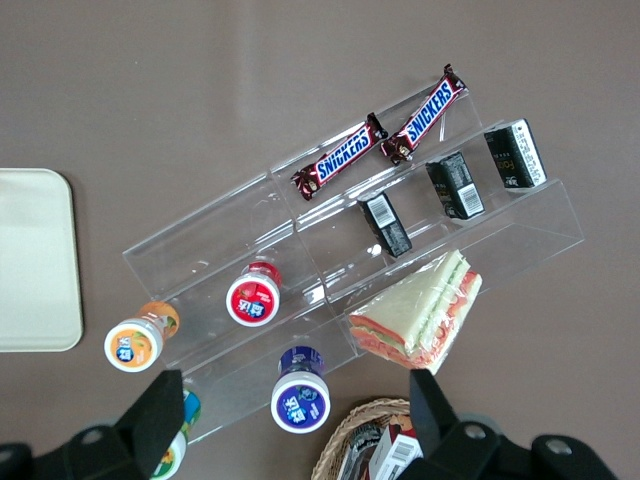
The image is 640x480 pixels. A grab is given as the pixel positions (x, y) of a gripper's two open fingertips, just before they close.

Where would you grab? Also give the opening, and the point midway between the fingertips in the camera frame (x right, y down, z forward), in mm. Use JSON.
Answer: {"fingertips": [[326, 144], [350, 174]], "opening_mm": 52, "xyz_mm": [19, -113, 534]}

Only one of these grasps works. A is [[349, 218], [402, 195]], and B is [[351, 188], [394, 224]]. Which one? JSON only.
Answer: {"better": "A", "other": "finger_hits_object"}

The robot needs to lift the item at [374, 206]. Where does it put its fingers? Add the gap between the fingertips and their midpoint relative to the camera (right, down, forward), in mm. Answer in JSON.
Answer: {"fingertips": [[364, 233], [402, 213]], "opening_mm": 50, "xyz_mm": [70, -20, 455]}

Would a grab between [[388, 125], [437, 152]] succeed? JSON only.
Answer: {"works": false, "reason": "blocked"}

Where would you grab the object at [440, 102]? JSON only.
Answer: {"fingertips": [[396, 109], [448, 124]]}

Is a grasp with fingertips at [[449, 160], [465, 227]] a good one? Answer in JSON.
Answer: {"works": false, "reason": "finger_hits_object"}

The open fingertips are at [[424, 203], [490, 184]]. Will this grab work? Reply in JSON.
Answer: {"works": true}

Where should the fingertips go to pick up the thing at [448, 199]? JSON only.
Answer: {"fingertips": [[433, 196], [472, 174]]}

